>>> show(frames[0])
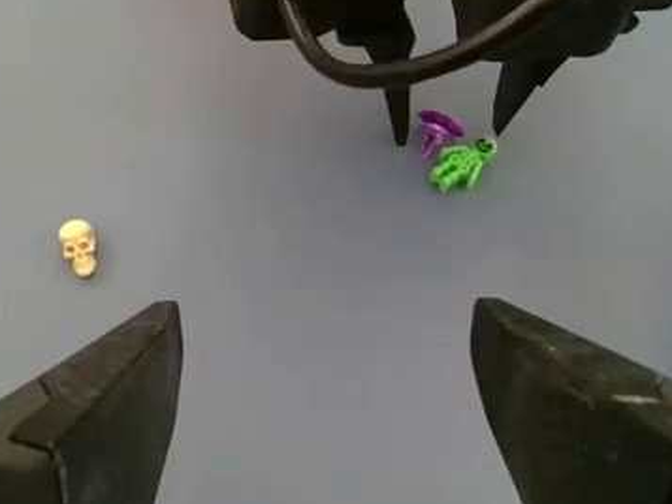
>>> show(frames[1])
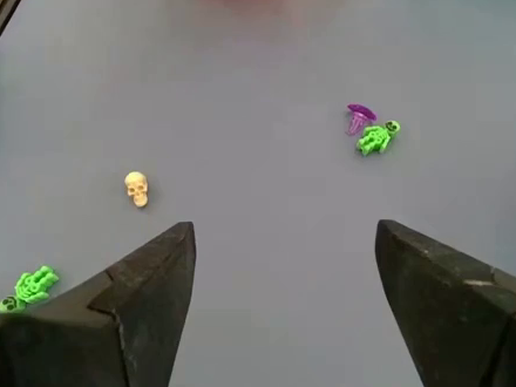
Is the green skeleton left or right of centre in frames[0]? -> Right.
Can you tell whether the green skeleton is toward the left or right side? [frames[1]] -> Right.
